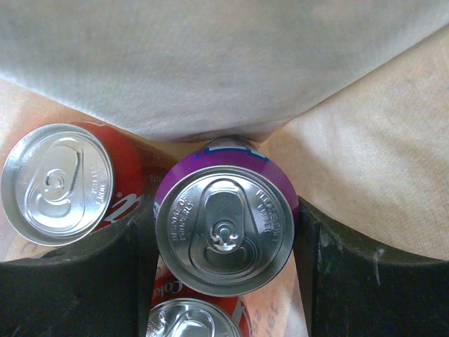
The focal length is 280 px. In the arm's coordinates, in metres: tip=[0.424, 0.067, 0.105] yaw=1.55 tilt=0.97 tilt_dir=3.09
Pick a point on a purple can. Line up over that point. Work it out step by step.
Purple can: at (224, 235)
Going straight down, the gripper lands at: (227, 201)
Error right in the image ≈ -0.002 m
Error up in the image ≈ -0.014 m
Image right, in the arm's axes = (cos(yaw), sin(yaw)) = (cos(1.55), sin(1.55)) = (0.021, 1.000)
Image up, in the arm's axes = (-sin(yaw), cos(yaw)) = (-1.000, 0.021)
Move = error right × image right + error up × image up = -0.002 × (0.021, 1.000) + (-0.014) × (-1.000, 0.021) = (0.014, -0.002) m
Target = tip + move = (0.424, 0.067) + (0.014, -0.002) = (0.438, 0.065) m
Length of the move = √(0.014² + (-0.002)²) = 0.014 m
Already lined up (within 0.02 m)? 0.014 < 0.02, so yes
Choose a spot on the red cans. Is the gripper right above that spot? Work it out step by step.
Red cans: at (56, 186)
Going straight down, the gripper lands at: (227, 201)
Error right in the image ≈ -0.077 m
Error up in the image ≈ 0.007 m
Image right, in the arm's axes = (cos(yaw), sin(yaw)) = (cos(1.55), sin(1.55)) = (0.021, 1.000)
Image up, in the arm's axes = (-sin(yaw), cos(yaw)) = (-1.000, 0.021)
Move = error right × image right + error up × image up = -0.077 × (0.021, 1.000) + 0.007 × (-1.000, 0.021) = (-0.009, -0.077) m
Target = tip + move = (0.424, 0.067) + (-0.009, -0.077) = (0.415, -0.010) m
Length of the move = √((-0.009)² + (-0.077)²) = 0.078 m
Lined up (within 0.02 m)? 0.078 ≥ 0.02, so no
